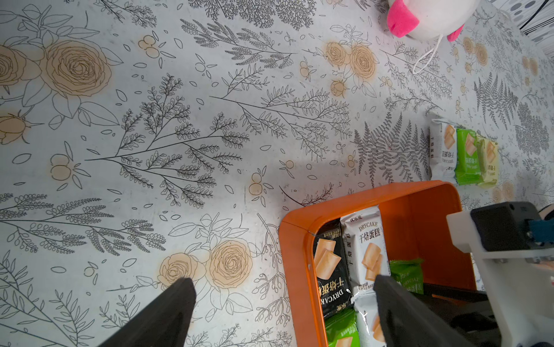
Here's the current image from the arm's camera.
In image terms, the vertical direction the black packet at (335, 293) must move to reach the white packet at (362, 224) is up.
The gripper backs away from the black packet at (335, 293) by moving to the left.
